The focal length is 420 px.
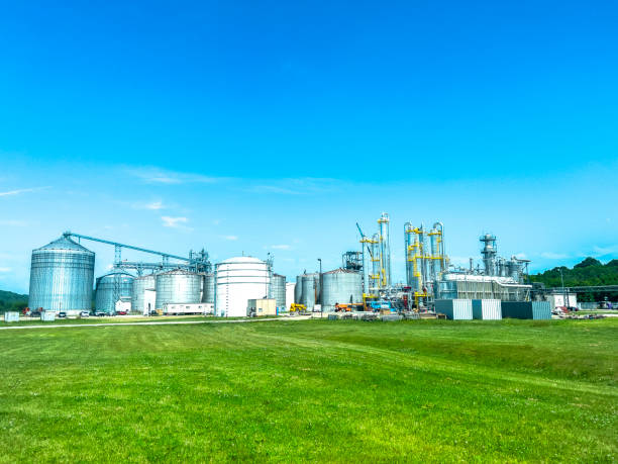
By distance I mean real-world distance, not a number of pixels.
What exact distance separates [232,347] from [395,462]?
86.4 feet

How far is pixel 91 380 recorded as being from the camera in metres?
20.1

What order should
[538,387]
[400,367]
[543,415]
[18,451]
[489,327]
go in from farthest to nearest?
[489,327]
[400,367]
[538,387]
[543,415]
[18,451]

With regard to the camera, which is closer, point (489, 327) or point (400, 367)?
point (400, 367)

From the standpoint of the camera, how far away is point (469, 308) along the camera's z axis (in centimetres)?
7969

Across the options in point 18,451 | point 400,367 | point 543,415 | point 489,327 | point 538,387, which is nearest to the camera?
point 18,451

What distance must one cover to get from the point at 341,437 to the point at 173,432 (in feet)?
17.0

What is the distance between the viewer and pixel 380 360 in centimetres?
2709

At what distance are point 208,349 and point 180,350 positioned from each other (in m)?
2.20

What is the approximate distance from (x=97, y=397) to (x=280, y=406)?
24.5 ft

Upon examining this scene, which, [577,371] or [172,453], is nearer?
[172,453]

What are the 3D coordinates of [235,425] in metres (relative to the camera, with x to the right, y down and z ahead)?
(-2.39, 6.29, 13.66)

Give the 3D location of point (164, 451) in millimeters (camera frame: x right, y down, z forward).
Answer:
(-3985, 6026, 11508)

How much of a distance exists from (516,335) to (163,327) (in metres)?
51.4

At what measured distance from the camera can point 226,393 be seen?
691 inches

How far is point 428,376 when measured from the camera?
21750 mm

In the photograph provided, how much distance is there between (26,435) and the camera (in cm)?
1245

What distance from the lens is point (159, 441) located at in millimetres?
12164

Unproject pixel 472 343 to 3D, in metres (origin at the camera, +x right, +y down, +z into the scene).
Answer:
(13.80, 9.40, 35.41)

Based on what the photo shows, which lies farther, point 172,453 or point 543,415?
point 543,415

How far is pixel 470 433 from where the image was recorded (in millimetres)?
13062

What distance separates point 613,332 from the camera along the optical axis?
145ft

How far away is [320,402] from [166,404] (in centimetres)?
585
